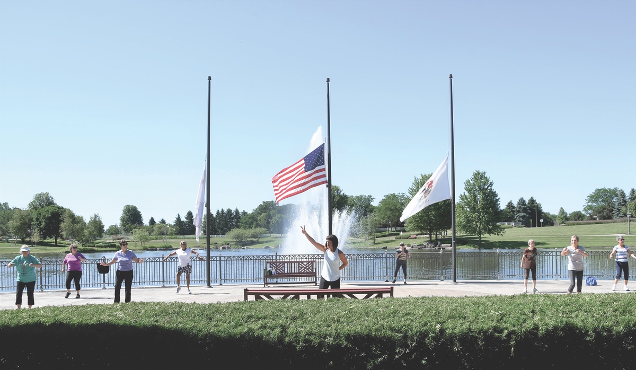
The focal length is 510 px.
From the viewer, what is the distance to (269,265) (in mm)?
19156

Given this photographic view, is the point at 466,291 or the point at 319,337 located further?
the point at 466,291

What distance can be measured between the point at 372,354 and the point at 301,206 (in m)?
31.2

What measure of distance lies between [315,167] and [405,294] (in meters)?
5.87

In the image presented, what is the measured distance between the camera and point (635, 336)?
6.87 m

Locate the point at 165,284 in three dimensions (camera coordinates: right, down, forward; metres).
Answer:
(-6.06, 3.96, 20.14)

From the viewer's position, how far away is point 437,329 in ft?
21.3

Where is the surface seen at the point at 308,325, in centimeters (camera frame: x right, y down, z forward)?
(-12, 182, 656)

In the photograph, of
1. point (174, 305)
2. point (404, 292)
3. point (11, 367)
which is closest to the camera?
point (11, 367)

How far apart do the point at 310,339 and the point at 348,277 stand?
15.2 m

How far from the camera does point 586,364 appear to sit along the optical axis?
263 inches

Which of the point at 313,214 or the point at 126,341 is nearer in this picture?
the point at 126,341

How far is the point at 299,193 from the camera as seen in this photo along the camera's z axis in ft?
60.8

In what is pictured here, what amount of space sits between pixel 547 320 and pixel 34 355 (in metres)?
6.62

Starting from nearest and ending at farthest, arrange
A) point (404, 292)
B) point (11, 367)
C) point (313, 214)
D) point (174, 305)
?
point (11, 367)
point (174, 305)
point (404, 292)
point (313, 214)

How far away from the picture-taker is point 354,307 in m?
7.79

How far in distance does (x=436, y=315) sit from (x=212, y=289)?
12.6 m

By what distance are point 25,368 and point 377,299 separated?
17.2ft

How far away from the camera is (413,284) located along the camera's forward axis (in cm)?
1906

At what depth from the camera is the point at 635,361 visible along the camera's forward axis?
22.2 feet

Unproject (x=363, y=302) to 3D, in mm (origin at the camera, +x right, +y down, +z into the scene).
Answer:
(744, 1928, 8344)

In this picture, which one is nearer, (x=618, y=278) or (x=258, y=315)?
(x=258, y=315)

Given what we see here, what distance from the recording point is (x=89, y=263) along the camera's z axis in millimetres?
19594
